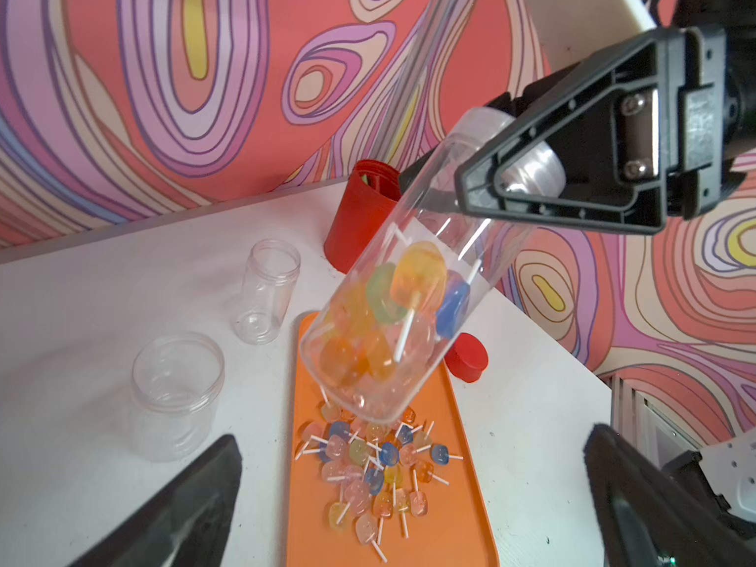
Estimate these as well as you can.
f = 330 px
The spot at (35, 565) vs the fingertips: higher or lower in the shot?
Lower

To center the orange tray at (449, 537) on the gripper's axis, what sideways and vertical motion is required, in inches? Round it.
2 inches right / 12 inches down

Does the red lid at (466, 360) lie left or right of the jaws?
Right

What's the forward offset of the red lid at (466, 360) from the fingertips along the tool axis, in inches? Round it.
13 inches

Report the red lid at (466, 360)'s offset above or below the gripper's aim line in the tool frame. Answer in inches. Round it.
10 inches down

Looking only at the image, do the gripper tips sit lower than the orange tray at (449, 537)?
No

